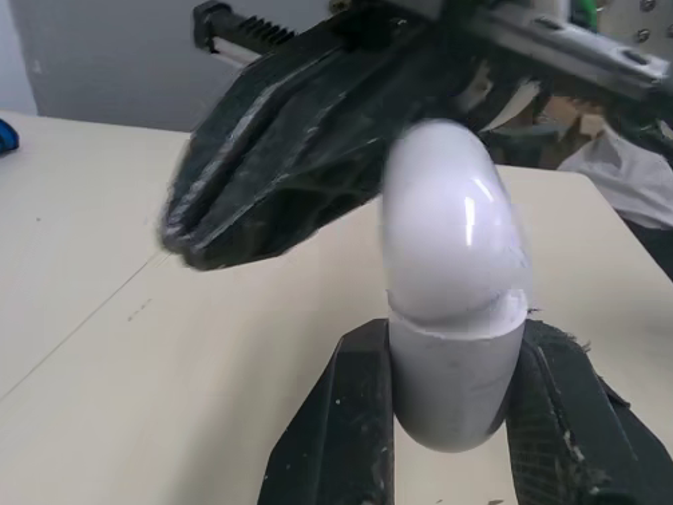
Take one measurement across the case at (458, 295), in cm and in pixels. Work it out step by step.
True size ≈ 5.1 cm
Opposite edges: (445, 122), (471, 448)
Size in pixels = √((471 - 445)² + (448 - 122)²) = 327 px
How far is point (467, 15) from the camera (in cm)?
10.4
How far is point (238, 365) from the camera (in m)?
0.284
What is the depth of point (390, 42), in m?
0.105
